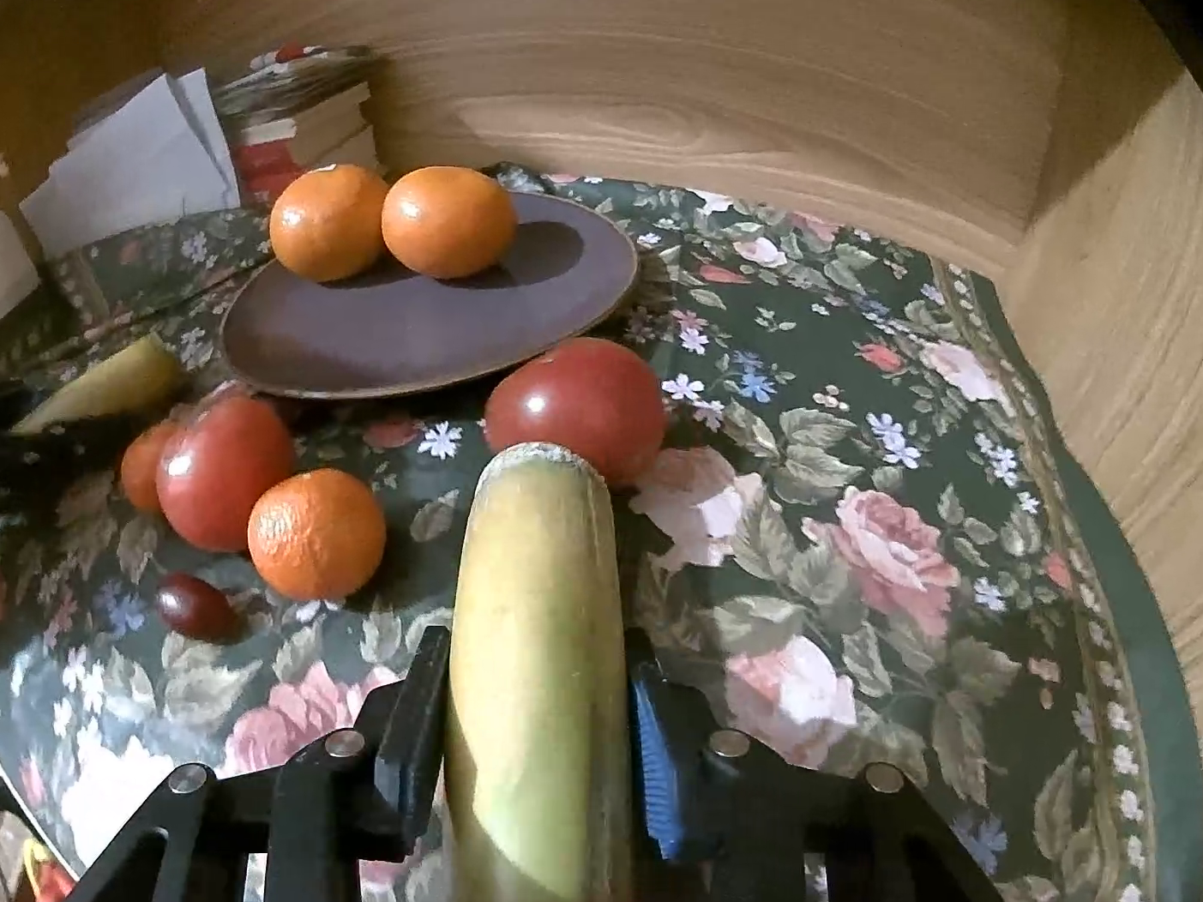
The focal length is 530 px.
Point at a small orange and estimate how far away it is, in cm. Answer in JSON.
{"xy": [319, 530], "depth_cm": 11.9}
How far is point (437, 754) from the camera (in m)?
0.09
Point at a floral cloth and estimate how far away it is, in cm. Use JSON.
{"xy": [852, 545], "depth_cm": 14.0}
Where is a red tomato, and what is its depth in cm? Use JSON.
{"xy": [590, 398], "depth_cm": 12.9}
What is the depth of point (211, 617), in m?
0.13
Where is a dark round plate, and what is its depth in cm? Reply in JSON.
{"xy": [381, 333], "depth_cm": 21.3}
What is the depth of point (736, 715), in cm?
10.9
